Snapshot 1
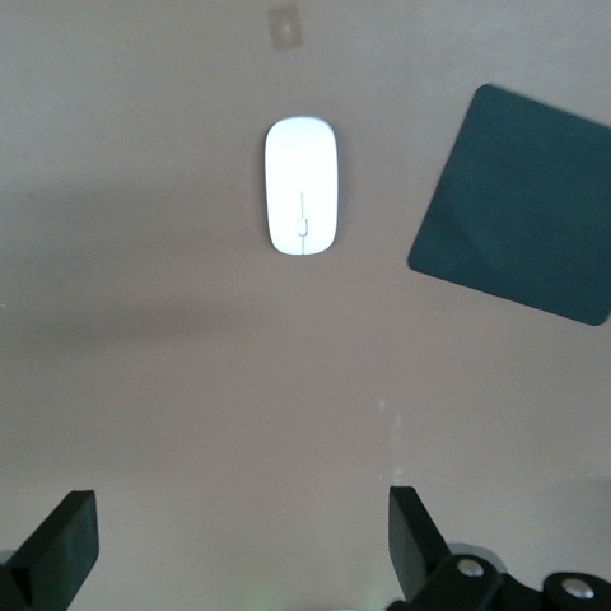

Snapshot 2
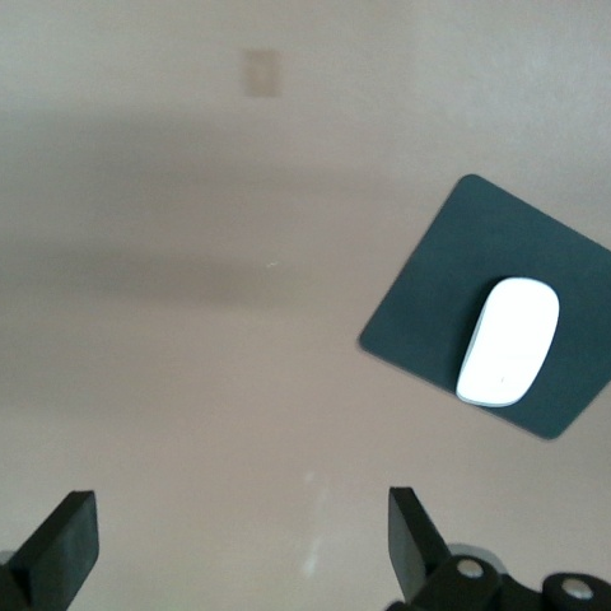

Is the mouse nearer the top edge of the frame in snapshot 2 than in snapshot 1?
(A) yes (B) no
B

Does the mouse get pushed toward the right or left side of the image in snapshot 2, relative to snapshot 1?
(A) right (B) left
A

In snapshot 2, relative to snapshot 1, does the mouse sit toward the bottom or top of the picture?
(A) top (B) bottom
B

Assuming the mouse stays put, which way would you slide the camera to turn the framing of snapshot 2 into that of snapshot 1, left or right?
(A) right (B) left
A

